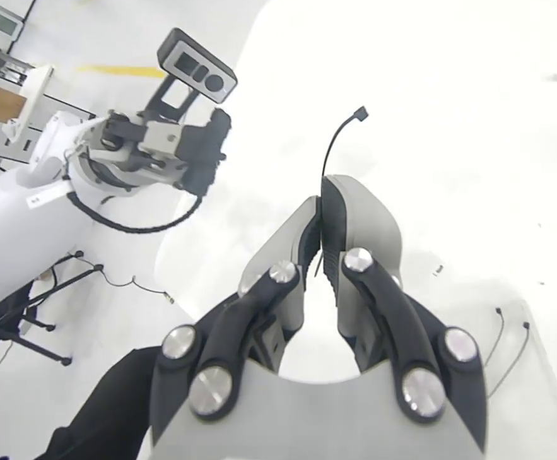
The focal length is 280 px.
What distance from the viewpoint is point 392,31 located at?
0.331 m

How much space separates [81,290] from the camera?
8.536 ft

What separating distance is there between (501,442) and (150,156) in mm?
336

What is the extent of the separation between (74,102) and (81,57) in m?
0.825

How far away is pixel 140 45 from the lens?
2.928 metres

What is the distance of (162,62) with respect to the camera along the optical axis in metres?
0.251

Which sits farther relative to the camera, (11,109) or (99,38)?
(99,38)

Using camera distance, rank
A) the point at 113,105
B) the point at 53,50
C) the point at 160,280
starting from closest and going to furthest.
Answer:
the point at 160,280 → the point at 113,105 → the point at 53,50

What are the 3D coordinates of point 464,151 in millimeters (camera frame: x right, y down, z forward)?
(191, -80, 252)

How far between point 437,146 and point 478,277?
13.7 centimetres

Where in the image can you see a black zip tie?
(362, 114)

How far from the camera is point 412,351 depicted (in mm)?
64

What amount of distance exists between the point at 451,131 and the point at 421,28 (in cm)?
16.0

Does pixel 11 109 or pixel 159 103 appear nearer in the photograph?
pixel 159 103

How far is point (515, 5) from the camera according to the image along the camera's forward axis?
235 mm

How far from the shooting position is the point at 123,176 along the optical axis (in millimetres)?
266

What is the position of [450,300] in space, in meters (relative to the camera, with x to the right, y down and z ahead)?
(0.158, 0.063, 0.245)

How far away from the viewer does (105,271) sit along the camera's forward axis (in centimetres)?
243.3
